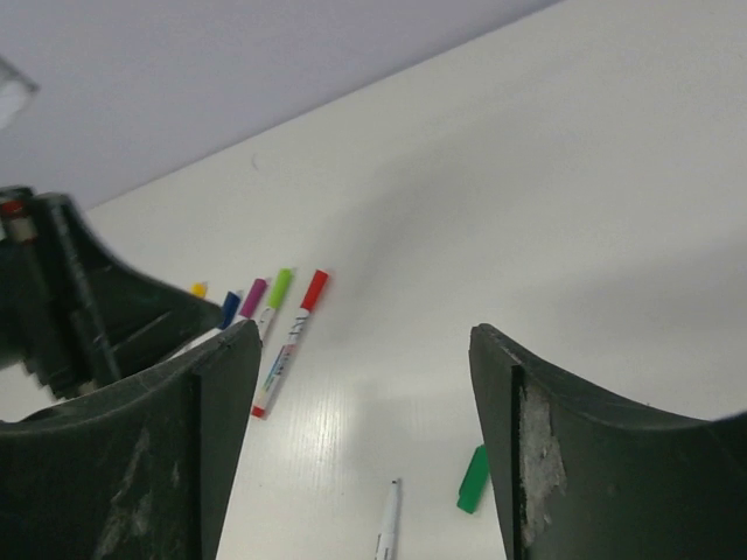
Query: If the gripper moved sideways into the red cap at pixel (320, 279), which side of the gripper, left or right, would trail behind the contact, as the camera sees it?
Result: right
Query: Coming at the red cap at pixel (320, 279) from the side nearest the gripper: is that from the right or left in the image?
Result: right
